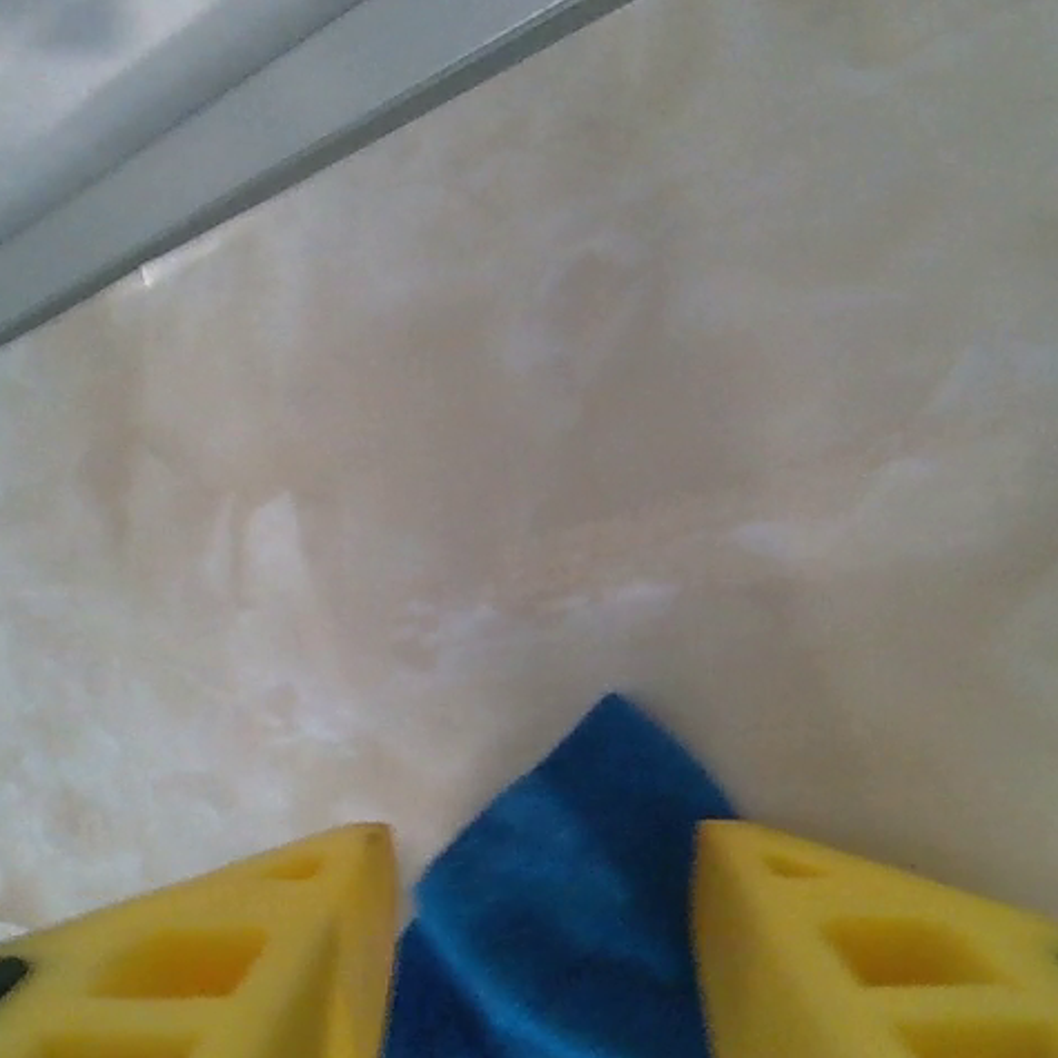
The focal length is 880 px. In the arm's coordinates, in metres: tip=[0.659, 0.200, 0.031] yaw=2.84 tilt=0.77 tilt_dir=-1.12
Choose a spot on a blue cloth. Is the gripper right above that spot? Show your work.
Blue cloth: pixel (542, 949)
Spot straight below the gripper: (574, 856)
Offset right in the picture: about -0.003 m
Offset up in the picture: about -0.010 m
Picture right, in the arm's axes = (cos(yaw), sin(yaw)) = (cos(2.84), sin(2.84)) = (-0.955, 0.297)
Picture up, in the arm's axes = (-sin(yaw), cos(yaw)) = (-0.297, -0.955)
Move = offset right * picture right + offset up * picture up = -0.003 * (-0.955, 0.297) + (-0.010) * (-0.297, -0.955) = (0.006, 0.009) m
New position = tip + move = (0.659, 0.200) + (0.006, 0.009) = (0.665, 0.209) m
Length of the move = sqrt(0.006^2 + 0.009^2) = 0.011 m
Lined up (within 0.02 m)? 0.011 < 0.02, so yes
